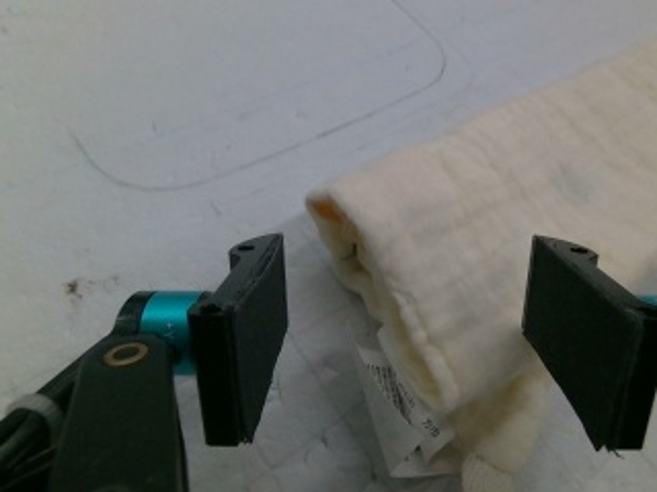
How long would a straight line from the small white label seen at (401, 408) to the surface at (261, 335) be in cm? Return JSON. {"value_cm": 3.4}
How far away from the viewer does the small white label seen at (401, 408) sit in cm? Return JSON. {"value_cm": 9.0}
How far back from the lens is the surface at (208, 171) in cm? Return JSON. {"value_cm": 14.6}
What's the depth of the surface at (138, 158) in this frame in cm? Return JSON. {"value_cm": 14.6}
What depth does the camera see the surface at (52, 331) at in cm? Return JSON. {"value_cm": 11.7}
